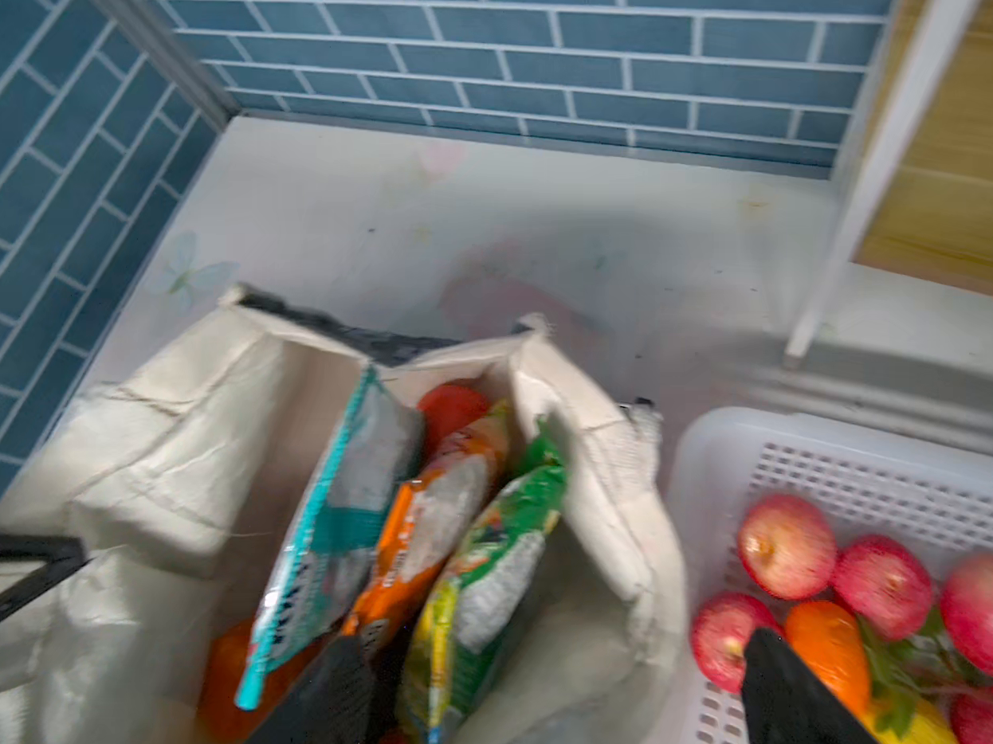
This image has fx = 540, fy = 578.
Which way should I push the orange fruit at (822, 633) to get it closer to the orange packet at (439, 500): left or right, from the camera's view?

left

Which direction should a lid resting on the green packet at (465, 633) be shifted in the image to cover the orange fruit at (822, 633) instead, right or left?

right

